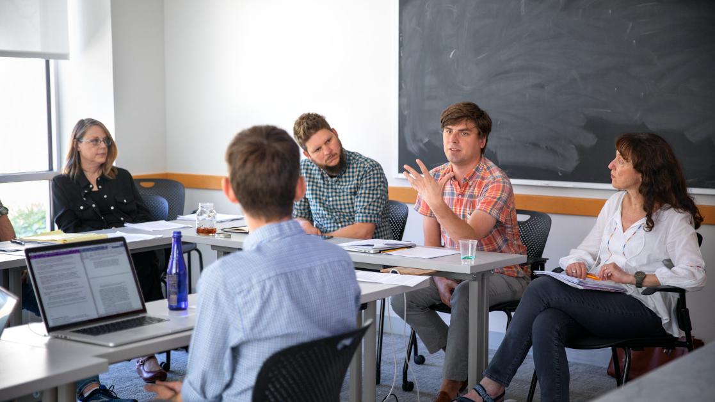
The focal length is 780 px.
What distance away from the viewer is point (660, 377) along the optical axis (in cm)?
130

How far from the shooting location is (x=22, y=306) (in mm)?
3713

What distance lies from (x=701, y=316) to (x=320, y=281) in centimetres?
288

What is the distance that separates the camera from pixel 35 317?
4.59m

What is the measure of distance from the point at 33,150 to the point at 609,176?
380cm

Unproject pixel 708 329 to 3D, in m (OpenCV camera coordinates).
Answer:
(1.78, 0.65, 3.97)

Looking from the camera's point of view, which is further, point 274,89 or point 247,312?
point 274,89

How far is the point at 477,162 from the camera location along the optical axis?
3.80m

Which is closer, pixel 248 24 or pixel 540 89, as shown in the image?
pixel 540 89

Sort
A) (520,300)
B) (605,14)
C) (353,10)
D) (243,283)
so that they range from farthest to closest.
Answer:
(353,10)
(605,14)
(520,300)
(243,283)

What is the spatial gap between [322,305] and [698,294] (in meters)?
2.87

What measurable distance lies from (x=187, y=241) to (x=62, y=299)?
5.88ft

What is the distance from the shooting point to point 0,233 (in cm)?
383

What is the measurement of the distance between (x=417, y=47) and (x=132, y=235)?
2.06m

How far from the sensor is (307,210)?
4.18 meters

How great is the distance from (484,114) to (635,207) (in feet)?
2.74

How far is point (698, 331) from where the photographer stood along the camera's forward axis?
4016 millimetres

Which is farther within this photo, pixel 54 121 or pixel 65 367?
pixel 54 121

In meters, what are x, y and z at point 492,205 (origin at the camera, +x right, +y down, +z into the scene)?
(0.62, 0.02, 3.61)

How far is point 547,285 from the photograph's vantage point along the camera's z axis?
3191mm

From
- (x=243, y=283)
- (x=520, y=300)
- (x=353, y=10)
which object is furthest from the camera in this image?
(x=353, y=10)

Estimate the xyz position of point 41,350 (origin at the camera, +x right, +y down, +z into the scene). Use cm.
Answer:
(-80, 38, 199)

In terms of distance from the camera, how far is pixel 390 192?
498 cm
